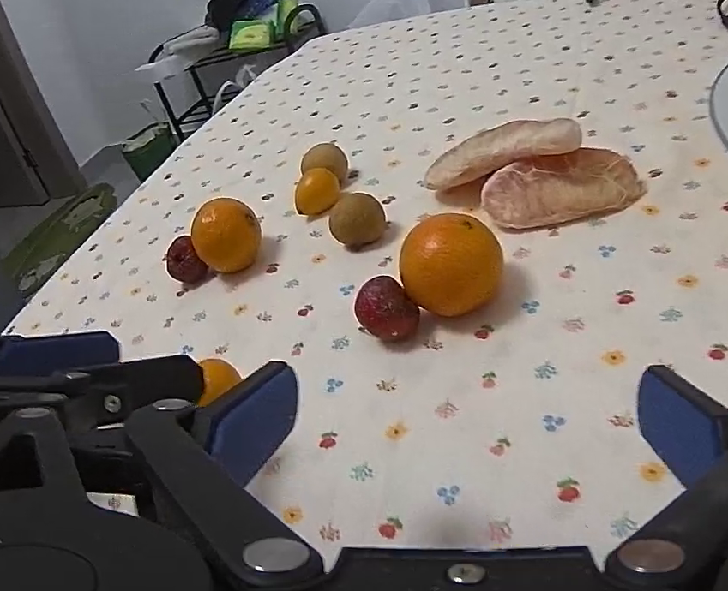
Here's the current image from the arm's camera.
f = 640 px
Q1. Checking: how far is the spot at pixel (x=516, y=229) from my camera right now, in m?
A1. Roughly 0.290 meters from the viewpoint.

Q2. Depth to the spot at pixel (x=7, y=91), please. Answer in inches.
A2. I'd say 96.7 inches.

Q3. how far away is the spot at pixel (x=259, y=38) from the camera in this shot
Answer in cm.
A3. The camera is 185.0 centimeters from the spot at pixel (x=259, y=38).

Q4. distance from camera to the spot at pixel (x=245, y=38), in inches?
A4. I'd say 73.0 inches.

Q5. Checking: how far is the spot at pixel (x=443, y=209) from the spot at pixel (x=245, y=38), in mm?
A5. That's roughly 1753 millimeters.

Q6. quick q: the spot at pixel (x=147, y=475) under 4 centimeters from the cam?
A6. nope

